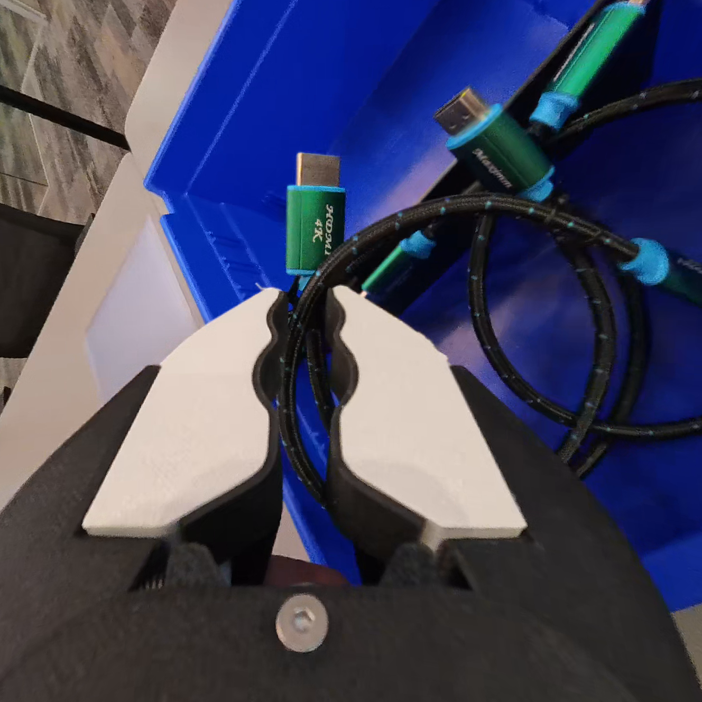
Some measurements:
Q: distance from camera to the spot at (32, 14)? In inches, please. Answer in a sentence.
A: The camera sees the spot at (32, 14) at a depth of 105.7 inches.
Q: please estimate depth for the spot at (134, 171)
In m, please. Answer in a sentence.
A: The distance from the camera to the spot at (134, 171) is 0.485 meters.
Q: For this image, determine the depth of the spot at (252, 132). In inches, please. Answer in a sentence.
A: From where the picture was taken, the spot at (252, 132) is about 9.8 inches away.
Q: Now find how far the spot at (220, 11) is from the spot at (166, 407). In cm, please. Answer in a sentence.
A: A straight line from the spot at (166, 407) to the spot at (220, 11) would be 45.4 centimeters long.
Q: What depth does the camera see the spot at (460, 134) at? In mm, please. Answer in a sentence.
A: The spot at (460, 134) has a depth from the camera of 114 millimeters.
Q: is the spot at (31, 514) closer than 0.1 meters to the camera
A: Yes.
